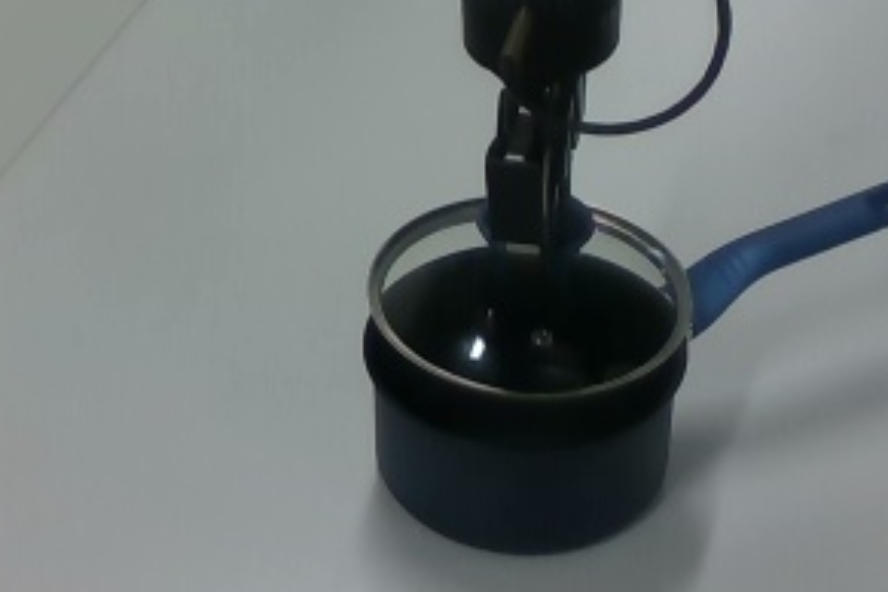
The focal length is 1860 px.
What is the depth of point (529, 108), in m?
0.863
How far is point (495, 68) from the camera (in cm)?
85.8
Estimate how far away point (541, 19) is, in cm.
83.3
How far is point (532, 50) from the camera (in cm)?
84.4
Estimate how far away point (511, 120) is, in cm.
86.7
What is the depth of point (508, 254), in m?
0.914
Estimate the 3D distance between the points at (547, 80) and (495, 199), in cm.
6.0
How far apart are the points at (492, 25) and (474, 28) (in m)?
0.013
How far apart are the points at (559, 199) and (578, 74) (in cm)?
13.1
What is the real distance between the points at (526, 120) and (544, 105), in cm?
1.1
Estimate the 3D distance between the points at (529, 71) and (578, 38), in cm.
2.7
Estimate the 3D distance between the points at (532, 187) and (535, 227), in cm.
2.7
